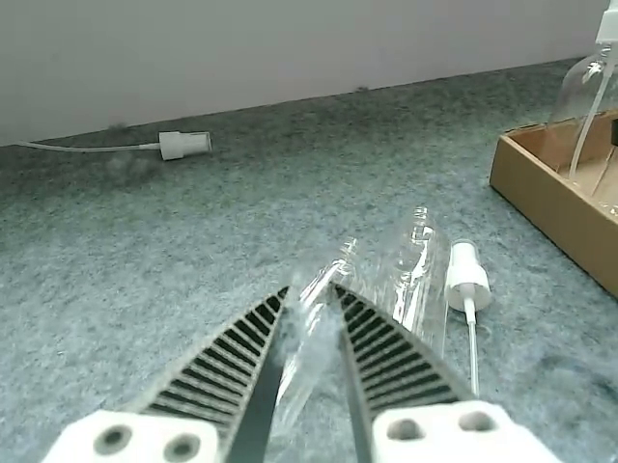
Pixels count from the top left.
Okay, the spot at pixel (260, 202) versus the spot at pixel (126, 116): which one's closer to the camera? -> the spot at pixel (260, 202)
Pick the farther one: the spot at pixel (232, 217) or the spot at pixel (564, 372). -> the spot at pixel (232, 217)
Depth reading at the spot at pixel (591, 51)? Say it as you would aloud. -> fifty-one centimetres
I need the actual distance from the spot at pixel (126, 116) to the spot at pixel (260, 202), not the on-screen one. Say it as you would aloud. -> eighteen centimetres
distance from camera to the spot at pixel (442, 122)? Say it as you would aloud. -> forty-one centimetres
